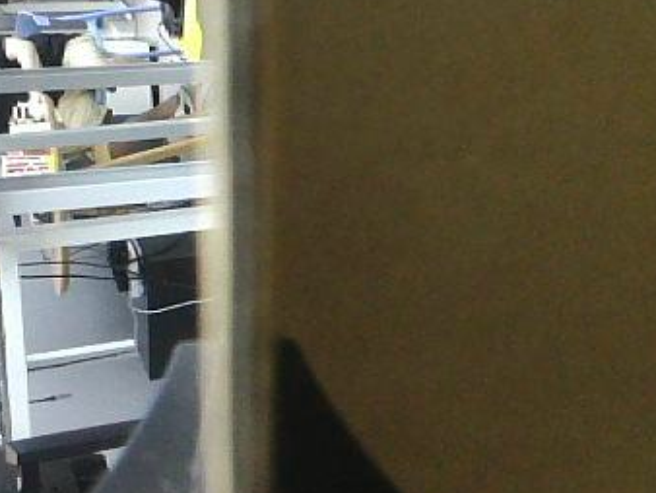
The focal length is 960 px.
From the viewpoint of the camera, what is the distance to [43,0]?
358.5cm

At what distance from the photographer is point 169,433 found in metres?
0.09

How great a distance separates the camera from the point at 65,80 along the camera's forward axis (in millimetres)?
2385

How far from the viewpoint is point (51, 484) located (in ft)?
6.08

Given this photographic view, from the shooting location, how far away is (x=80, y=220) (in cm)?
200.1

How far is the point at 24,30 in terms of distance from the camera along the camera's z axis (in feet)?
11.68
